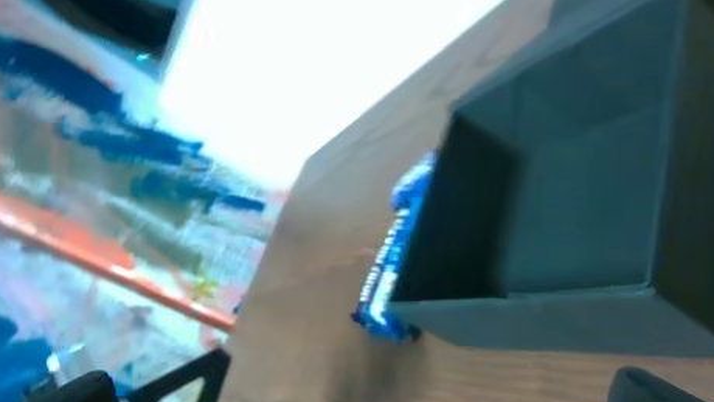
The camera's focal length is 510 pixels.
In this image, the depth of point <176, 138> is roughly 125 centimetres.
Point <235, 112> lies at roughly 113 centimetres from the camera.
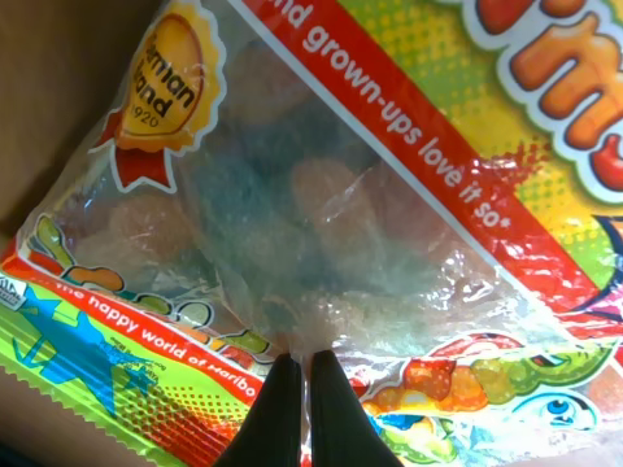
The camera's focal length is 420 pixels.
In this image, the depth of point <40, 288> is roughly 10 centimetres.
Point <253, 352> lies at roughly 10 centimetres from the camera.
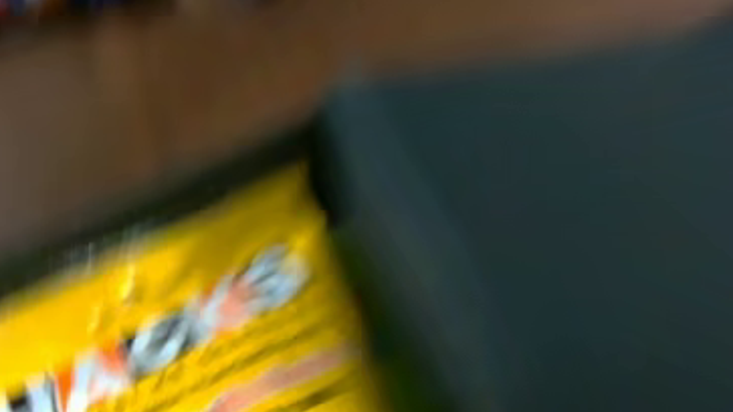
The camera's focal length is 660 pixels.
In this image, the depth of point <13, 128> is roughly 24 centimetres.
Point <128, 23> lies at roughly 26 centimetres from the camera.
